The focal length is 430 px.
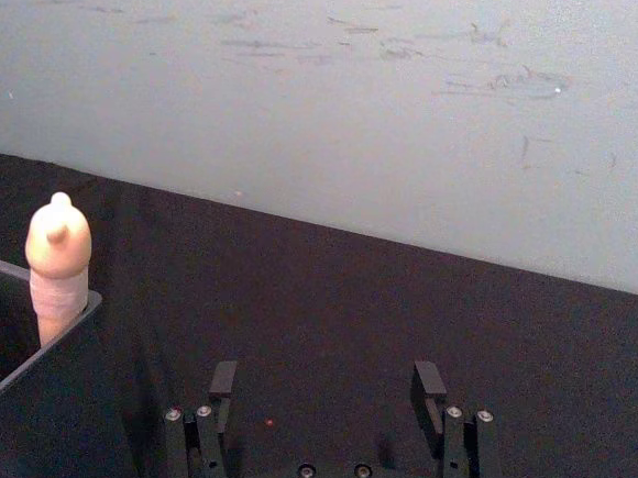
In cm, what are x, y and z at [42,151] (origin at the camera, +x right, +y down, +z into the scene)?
(-33.3, -10.6, 50.8)

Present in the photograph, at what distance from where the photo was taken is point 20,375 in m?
0.120

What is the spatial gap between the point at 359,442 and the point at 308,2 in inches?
12.44

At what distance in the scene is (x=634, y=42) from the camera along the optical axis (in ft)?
0.953

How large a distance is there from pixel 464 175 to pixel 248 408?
0.835 feet

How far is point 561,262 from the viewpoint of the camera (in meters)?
0.384

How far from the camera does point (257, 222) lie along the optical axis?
1.384ft

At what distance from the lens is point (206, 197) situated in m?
0.468

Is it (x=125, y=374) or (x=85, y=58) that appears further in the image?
(x=85, y=58)

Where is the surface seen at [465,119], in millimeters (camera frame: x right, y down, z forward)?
(117, -95, 347)

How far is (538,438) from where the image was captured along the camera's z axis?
0.252m

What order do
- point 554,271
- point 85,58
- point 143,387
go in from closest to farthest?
point 143,387, point 554,271, point 85,58

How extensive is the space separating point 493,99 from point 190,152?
288 mm

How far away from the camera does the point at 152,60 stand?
40.4cm

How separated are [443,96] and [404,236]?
0.443 feet

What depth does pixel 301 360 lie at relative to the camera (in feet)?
0.945

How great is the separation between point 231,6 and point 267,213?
188mm

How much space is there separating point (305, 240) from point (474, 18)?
0.728ft

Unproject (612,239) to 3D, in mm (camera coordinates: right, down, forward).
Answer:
(241, 0, 361)

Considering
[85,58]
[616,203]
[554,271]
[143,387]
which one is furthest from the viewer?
[85,58]

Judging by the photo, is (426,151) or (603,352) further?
(426,151)

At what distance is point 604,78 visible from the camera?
30.5 centimetres

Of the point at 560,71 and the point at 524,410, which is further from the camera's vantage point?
the point at 560,71
